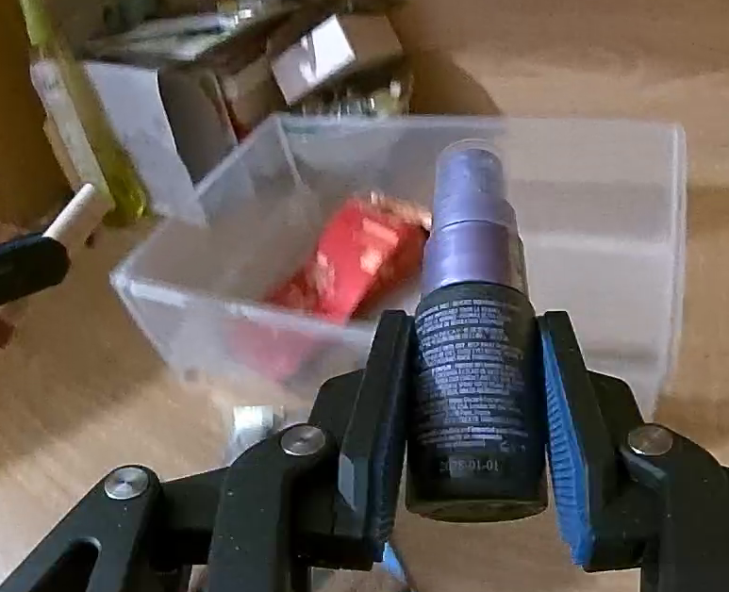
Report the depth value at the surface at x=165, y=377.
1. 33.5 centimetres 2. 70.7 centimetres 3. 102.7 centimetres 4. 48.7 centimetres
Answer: 1.
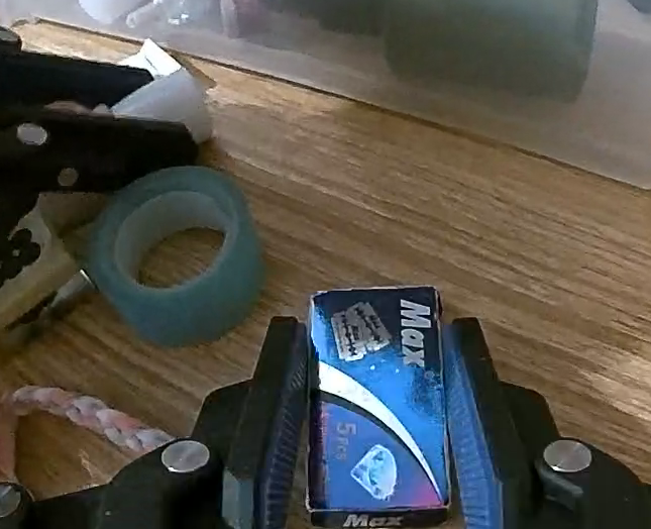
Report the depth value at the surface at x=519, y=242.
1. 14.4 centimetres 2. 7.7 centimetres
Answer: 1.
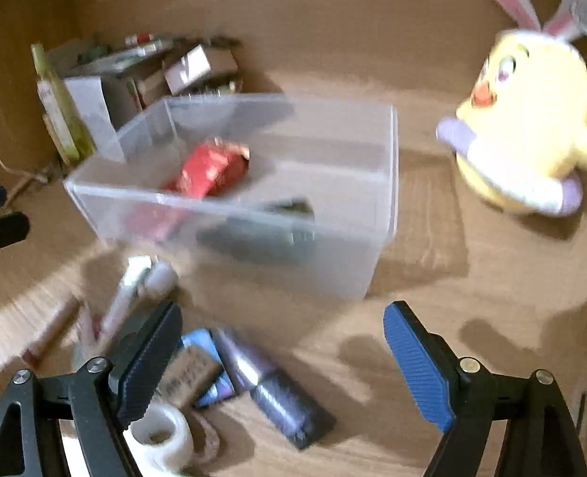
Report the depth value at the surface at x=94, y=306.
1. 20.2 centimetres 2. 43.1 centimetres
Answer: 1.
